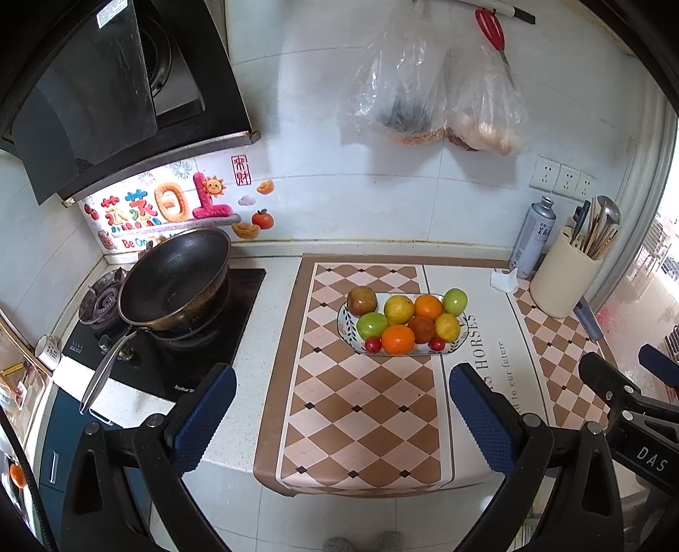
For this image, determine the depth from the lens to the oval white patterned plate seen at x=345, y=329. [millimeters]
Around 521mm

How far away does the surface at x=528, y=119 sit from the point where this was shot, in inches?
Around 12.9in

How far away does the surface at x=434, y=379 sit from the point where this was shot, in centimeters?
Around 45.2cm

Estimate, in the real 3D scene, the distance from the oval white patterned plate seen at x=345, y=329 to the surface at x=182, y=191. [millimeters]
Around 573mm

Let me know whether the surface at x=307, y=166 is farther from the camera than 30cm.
Yep

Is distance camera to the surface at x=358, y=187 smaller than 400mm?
Nope

